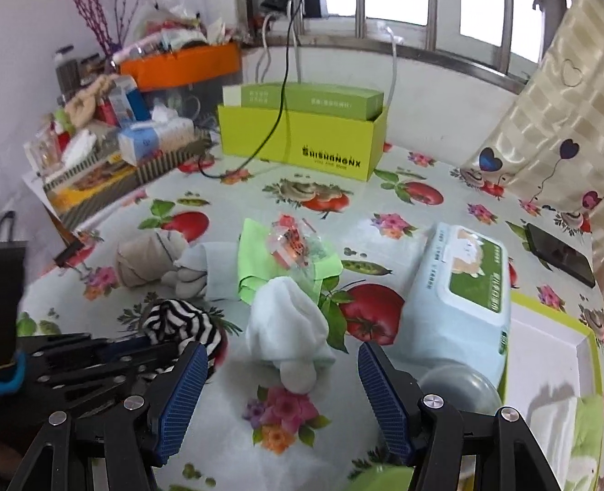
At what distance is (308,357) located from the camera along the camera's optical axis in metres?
0.176

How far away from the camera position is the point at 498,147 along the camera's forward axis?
402mm

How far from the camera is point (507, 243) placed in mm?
334

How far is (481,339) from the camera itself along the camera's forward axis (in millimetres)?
158

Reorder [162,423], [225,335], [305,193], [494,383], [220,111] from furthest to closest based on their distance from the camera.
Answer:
[220,111] > [305,193] > [225,335] > [494,383] > [162,423]

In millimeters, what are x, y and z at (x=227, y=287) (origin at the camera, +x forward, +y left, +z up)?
(231, 63, -35)

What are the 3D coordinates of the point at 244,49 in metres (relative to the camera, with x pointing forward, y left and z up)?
(0.547, 0.124, 0.474)

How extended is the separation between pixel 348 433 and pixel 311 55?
637 millimetres

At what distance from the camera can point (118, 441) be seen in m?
0.048

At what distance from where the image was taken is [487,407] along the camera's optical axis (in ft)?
0.397

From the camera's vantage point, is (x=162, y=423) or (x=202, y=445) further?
(x=202, y=445)

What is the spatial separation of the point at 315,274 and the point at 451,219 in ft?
0.760

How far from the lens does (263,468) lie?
0.143 metres

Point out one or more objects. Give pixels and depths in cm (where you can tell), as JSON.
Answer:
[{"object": "white roll", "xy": [286, 327], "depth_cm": 17.9}, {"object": "yellow-rimmed box", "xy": [552, 308]}, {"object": "clear tub", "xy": [459, 381]}, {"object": "striped roll", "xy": [181, 322], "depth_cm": 19.5}, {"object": "wipes pack", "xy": [459, 294], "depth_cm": 18.0}, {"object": "green carton", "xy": [305, 143], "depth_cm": 42.3}]

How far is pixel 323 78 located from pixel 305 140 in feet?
0.743

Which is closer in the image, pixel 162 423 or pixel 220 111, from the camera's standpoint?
pixel 162 423

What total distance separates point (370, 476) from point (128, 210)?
0.430 meters

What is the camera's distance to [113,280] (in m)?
0.264
